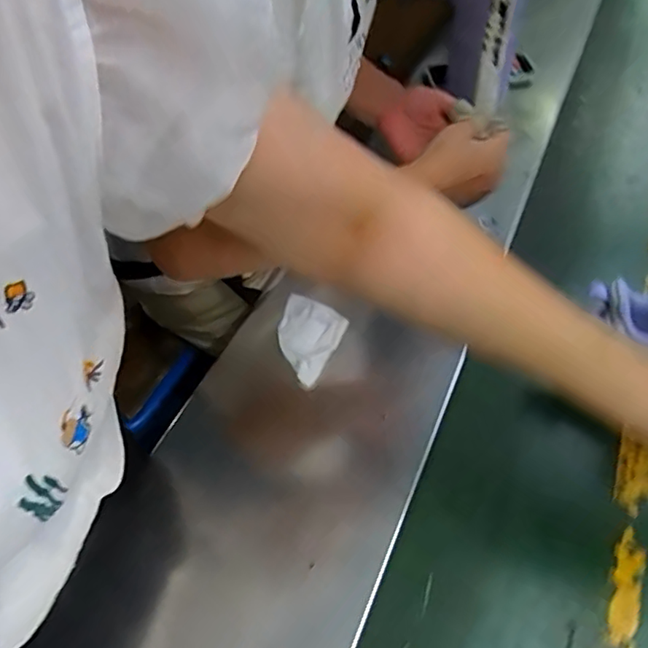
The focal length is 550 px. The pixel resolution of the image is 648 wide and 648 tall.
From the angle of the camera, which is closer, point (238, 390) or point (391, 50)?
point (238, 390)

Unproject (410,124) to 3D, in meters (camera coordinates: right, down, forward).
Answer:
(0.100, -0.233, 0.655)

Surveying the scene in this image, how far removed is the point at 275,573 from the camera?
2.158ft

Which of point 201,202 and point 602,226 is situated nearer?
point 201,202

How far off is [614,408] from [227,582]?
49.5cm

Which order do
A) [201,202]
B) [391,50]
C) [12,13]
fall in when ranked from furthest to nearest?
1. [391,50]
2. [201,202]
3. [12,13]

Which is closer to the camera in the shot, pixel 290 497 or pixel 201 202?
pixel 201 202

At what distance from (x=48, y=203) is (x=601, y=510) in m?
0.556

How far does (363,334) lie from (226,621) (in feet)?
1.207

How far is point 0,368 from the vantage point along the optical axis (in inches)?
7.69

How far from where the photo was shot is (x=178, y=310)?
669 millimetres

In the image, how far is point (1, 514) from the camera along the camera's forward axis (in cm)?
20.9

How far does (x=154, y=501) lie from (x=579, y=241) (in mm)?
746

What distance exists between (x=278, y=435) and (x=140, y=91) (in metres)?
0.552

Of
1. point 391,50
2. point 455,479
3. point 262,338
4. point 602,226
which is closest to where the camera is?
point 455,479

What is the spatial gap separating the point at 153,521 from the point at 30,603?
17.8 centimetres

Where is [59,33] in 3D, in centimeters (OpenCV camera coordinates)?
(-8.2, -8.9, 17.1)

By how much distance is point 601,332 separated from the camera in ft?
1.125

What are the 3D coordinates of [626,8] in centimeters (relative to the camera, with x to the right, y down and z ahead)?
(62.3, -65.0, 117.7)

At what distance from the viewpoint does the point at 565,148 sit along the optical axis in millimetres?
859

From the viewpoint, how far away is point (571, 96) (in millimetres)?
851

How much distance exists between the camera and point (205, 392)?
0.703 m

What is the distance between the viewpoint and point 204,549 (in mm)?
659
